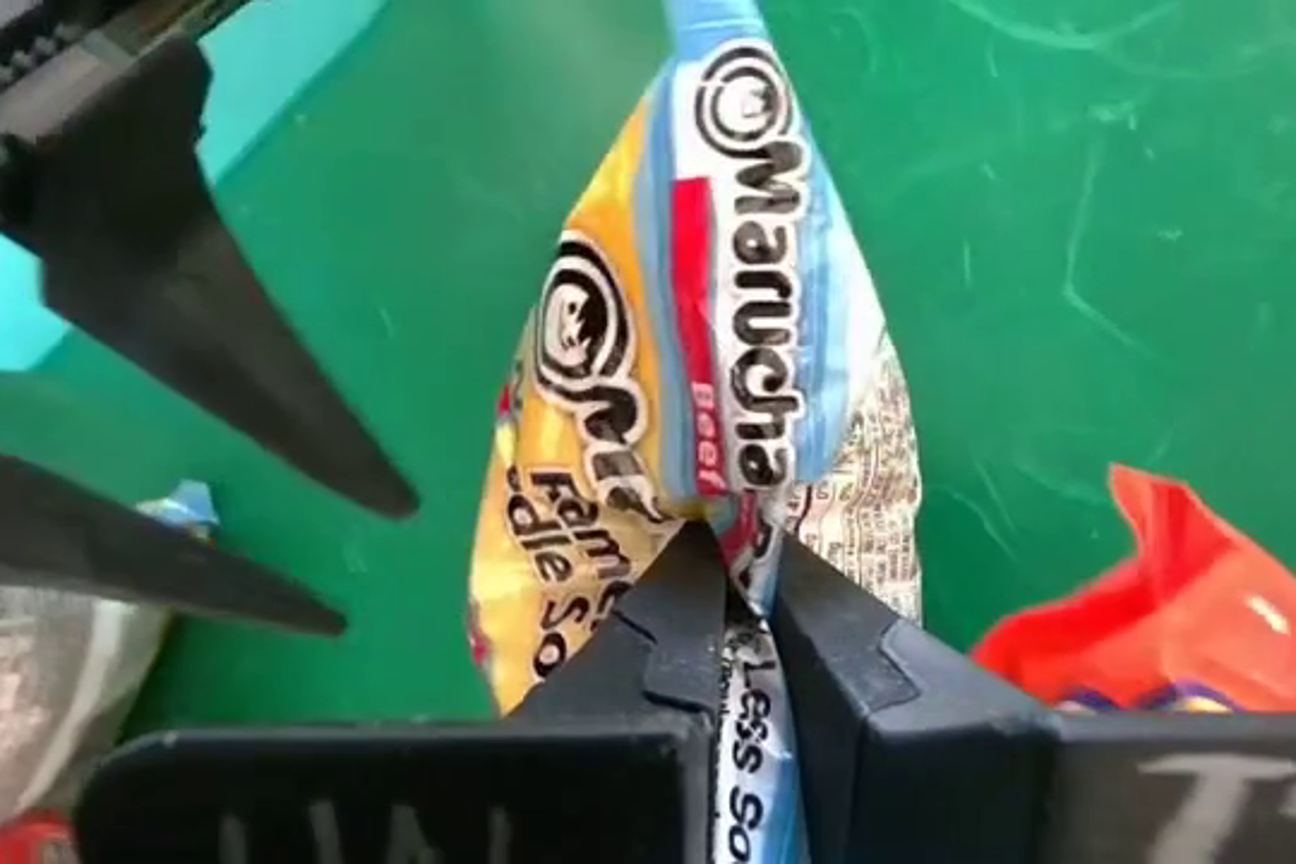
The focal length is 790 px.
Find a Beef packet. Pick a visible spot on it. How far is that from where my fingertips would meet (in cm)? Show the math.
Where the fingertips would meet: at (750, 567), depth: about 10.9 cm
Beef packet: at (702, 404), depth: about 8.9 cm
Ahead = object depth - fingertip depth = 8.9 - 10.9 = -2.0 cm
Right of the fingertips: about -0.7 cm
Down from the fingertips: about -2.2 cm
Straight-line distance = sqrt(ahead^2 + right^2 + down^2) = sqrt((-2.0)^2 + (-0.7)^2 + (-2.2)^2) = 3.1 cm
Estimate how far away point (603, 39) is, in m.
0.218
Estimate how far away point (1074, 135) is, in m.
0.160
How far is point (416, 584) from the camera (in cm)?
21.8
